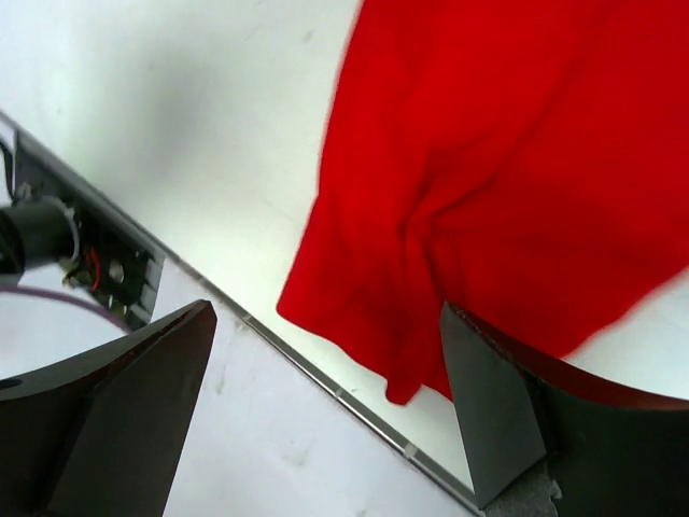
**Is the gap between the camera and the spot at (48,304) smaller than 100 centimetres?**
Yes

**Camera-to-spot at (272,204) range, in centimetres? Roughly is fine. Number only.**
30

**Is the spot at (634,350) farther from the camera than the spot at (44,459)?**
Yes

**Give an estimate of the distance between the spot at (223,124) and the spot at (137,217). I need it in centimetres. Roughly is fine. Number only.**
14

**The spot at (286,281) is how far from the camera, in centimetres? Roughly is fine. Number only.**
29

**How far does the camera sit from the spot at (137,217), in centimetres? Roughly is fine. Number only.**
38

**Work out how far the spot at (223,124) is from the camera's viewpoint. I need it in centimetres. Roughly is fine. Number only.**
30

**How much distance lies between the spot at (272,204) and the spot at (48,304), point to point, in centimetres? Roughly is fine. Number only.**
38

